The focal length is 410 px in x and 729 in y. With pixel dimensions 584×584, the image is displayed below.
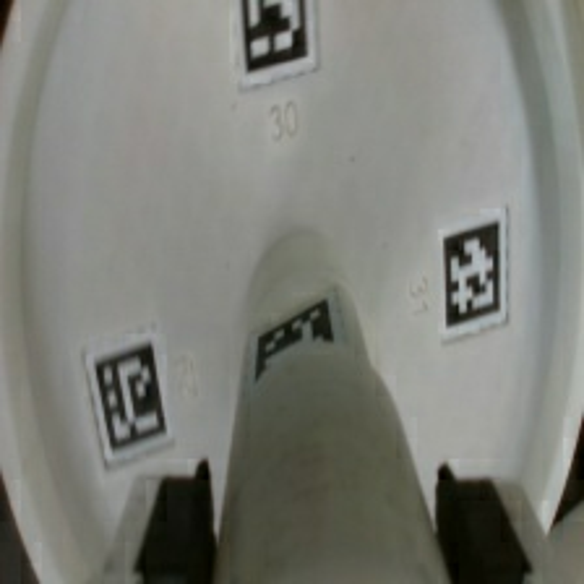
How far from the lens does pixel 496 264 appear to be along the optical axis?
0.15 meters

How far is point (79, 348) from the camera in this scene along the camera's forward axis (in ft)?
0.46

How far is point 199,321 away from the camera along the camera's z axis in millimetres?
143

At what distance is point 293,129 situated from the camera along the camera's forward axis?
135 millimetres

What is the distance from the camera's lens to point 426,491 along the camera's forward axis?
16.3 centimetres

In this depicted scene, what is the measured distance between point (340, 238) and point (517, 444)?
86 mm

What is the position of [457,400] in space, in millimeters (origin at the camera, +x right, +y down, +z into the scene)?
(61, 24, 157)

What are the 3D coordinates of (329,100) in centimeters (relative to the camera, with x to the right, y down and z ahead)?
(1.1, -3.4, 13.5)

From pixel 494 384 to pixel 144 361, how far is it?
12.9 cm

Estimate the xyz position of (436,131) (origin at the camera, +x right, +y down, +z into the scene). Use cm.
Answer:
(4.7, -2.9, 13.9)

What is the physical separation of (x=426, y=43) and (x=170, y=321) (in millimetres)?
100

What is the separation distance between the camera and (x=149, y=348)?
0.14m

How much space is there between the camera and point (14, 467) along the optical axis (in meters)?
0.13

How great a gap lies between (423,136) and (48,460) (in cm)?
14.3

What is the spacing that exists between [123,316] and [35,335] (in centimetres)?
2.9

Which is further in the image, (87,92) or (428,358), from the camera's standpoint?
(428,358)

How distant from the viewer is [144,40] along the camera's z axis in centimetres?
12.7

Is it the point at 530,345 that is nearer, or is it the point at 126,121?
the point at 126,121

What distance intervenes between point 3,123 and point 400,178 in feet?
0.41

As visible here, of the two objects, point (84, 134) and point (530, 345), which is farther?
point (530, 345)

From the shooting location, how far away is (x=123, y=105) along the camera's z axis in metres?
0.13
